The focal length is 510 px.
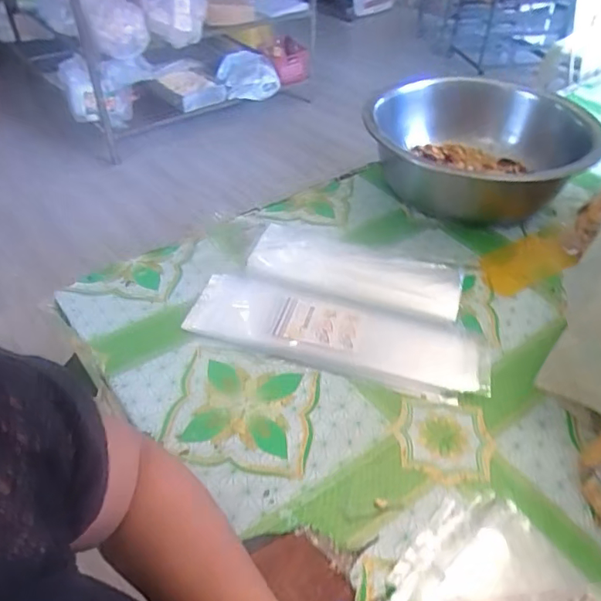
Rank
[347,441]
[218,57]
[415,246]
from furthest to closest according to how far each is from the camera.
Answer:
[218,57] > [415,246] > [347,441]

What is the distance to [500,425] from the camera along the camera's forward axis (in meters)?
0.54

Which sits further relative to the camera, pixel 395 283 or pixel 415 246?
pixel 415 246

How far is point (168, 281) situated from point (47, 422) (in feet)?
1.52

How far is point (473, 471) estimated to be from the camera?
49.9 cm

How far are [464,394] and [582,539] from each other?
17.0cm

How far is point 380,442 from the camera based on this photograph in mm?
516

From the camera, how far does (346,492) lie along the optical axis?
470 mm

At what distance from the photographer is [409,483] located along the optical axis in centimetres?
48.4

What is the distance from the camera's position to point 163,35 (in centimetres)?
200.6

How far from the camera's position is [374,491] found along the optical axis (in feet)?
1.55

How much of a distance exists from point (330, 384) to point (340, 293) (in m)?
0.13

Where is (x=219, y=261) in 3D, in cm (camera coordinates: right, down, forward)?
(-11.0, -5.3, 70.0)

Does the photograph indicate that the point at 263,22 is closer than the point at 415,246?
No

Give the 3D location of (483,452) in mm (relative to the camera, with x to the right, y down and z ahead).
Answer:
(186, 154, 518)

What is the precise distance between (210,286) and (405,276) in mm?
251

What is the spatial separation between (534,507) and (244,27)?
233.3 cm

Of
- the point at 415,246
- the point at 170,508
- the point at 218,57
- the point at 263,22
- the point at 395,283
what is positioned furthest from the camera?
the point at 218,57

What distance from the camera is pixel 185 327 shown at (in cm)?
61.2

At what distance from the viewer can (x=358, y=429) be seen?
0.53 metres

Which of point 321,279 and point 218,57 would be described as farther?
point 218,57

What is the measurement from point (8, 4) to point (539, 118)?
2.47 metres

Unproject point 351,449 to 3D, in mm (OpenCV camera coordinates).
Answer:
(51, 148, 507)
